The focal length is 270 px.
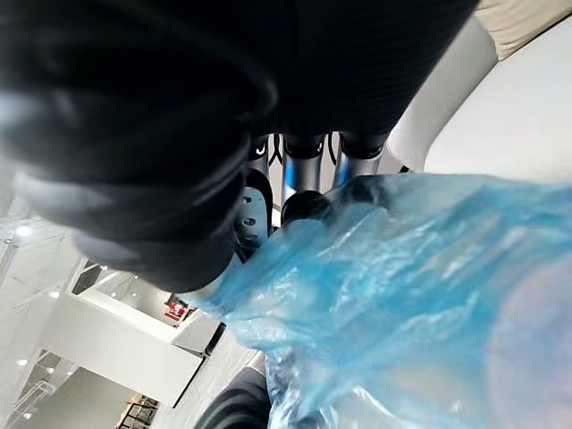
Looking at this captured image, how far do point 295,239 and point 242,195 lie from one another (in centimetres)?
3.2

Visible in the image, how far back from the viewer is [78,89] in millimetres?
37

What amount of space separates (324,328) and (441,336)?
35mm

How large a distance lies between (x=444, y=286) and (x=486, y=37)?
962mm

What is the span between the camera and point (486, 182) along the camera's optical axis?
0.130 metres

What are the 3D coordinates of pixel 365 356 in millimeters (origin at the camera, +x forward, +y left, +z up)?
(90, -29, -44)

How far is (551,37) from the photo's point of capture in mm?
545

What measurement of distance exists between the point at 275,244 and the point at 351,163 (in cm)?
4.4

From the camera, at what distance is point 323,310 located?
0.087 metres

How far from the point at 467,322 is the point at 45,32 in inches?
4.11

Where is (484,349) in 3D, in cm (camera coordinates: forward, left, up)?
(7.3, -5.7, -3.4)

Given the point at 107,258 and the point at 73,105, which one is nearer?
the point at 73,105

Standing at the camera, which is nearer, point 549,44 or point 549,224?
point 549,224

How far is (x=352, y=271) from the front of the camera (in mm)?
85

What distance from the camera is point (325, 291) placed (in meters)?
0.087

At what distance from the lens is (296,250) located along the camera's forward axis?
0.316ft

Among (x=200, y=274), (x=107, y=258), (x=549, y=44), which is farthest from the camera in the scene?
(x=549, y=44)

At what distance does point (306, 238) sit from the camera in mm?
97

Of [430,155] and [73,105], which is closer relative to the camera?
[73,105]

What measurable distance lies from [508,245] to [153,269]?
99 millimetres

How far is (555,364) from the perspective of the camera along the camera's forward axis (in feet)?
0.278

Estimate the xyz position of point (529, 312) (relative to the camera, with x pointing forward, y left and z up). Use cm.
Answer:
(9.0, -8.6, -3.0)

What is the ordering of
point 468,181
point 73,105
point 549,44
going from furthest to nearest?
1. point 549,44
2. point 468,181
3. point 73,105
